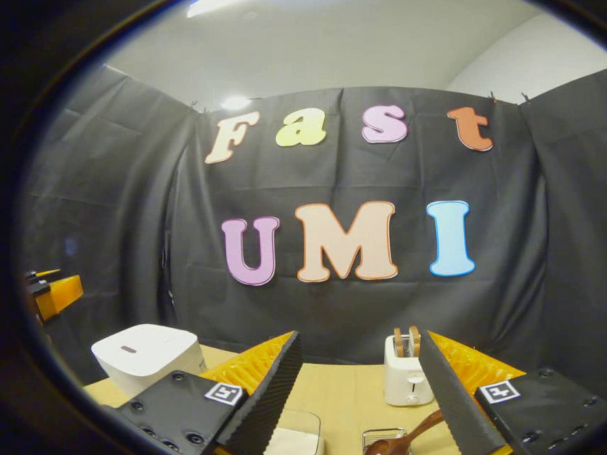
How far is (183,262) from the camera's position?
1.026m

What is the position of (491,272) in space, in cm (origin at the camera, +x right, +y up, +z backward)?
(70.6, -19.0, -64.6)

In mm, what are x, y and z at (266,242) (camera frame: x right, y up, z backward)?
(-159, -68, -959)

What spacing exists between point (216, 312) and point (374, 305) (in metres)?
0.731

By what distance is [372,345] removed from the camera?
0.772 meters

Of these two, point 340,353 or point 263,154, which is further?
point 263,154

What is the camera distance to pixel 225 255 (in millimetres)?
990

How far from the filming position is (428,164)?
0.824 meters

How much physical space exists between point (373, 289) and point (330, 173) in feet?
1.826

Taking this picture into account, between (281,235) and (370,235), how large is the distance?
0.361 m

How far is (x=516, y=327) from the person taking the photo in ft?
1.839

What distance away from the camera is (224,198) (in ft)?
3.375

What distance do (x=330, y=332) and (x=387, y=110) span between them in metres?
1.155

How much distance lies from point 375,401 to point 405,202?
80.6 centimetres

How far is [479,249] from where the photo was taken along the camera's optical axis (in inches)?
27.47

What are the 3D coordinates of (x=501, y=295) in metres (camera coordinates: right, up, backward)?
(0.764, -0.305, -0.619)

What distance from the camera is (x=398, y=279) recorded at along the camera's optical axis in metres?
0.792

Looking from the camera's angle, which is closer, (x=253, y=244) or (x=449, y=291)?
(x=449, y=291)

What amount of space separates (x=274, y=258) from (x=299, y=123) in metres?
0.709

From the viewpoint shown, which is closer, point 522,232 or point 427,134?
point 522,232

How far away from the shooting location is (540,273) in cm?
55.0
